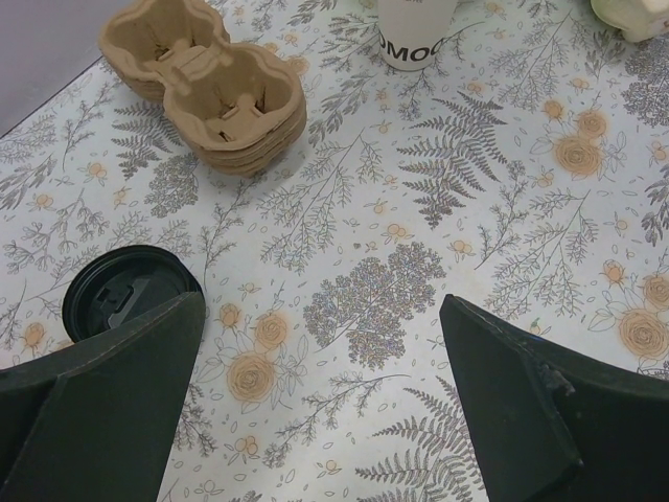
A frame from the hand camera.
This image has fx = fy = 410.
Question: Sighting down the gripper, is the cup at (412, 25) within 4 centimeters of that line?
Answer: Nope.

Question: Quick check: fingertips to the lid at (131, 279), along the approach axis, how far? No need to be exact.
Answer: 4 inches.

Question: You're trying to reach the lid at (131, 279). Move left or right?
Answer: Left.

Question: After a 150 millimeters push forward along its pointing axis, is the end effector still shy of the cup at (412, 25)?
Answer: Yep.

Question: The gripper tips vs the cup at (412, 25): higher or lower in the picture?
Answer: Lower.

